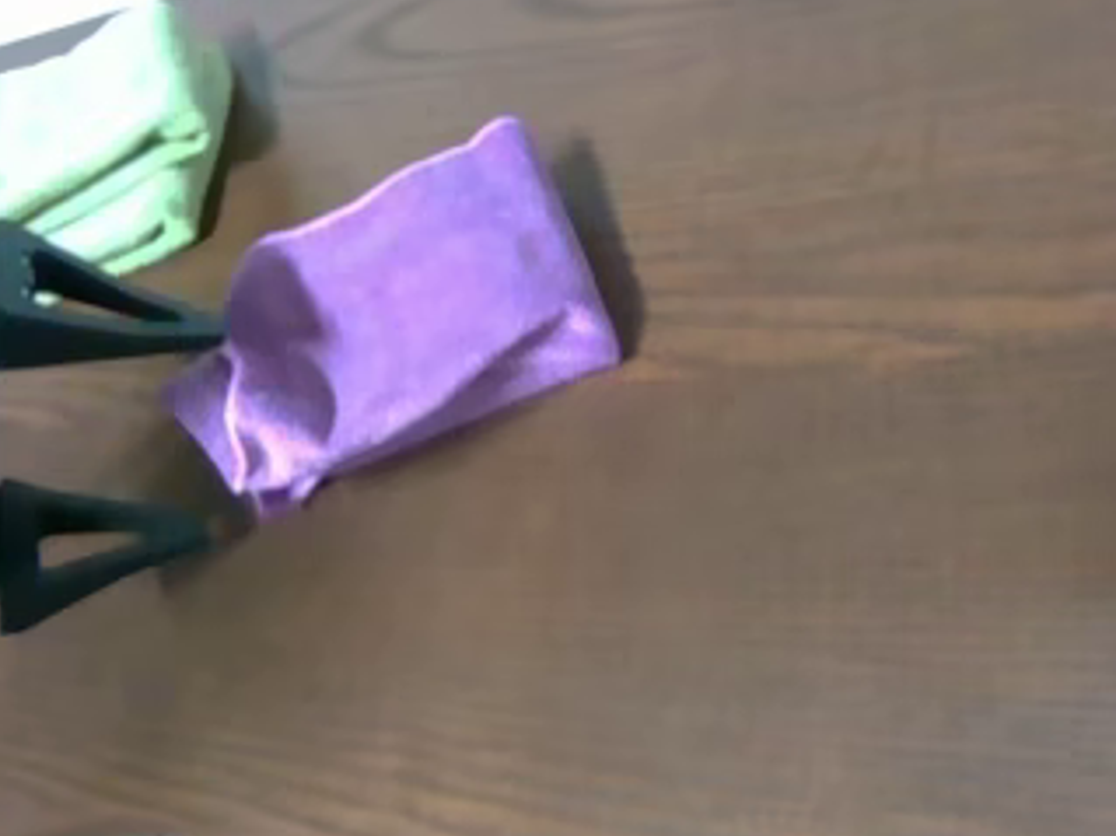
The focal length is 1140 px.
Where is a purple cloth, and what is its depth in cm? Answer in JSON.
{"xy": [411, 306], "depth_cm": 42.7}
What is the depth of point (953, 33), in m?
0.45
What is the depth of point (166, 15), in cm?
61.7
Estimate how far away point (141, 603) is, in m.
0.48
